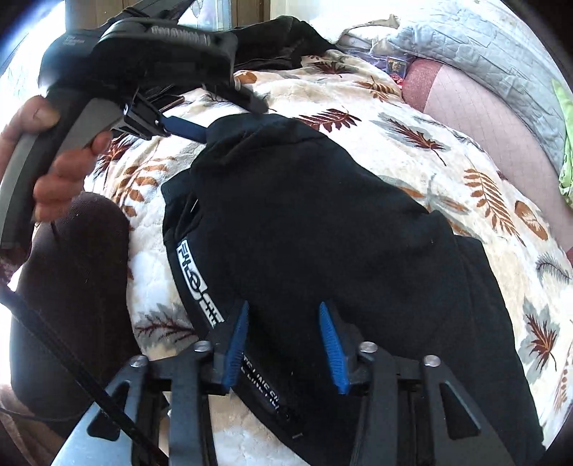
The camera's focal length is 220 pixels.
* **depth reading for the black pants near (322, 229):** 5.5 inches
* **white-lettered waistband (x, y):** (195, 283)
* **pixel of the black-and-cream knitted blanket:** Not visible
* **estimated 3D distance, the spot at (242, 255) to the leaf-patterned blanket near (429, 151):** 13.3 inches
